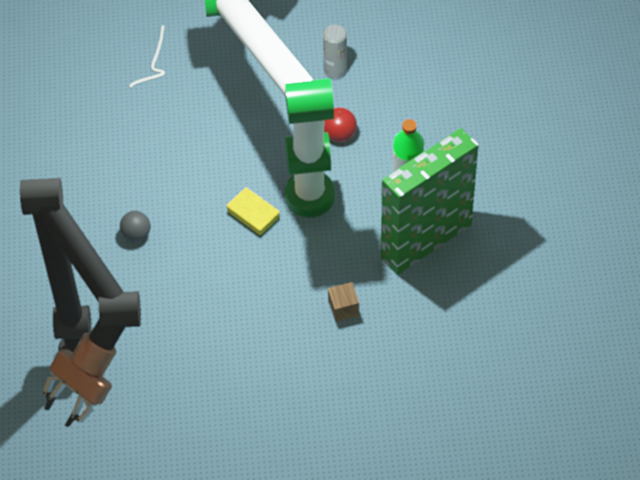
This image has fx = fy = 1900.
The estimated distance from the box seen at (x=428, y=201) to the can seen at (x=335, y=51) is 0.52 meters.
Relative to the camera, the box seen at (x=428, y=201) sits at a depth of 3.85 meters.
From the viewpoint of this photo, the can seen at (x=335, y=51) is 4.20 meters away.
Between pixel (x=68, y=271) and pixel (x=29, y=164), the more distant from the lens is pixel (x=29, y=164).
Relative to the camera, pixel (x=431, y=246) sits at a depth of 4.01 meters.
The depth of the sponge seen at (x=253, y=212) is 4.06 meters.
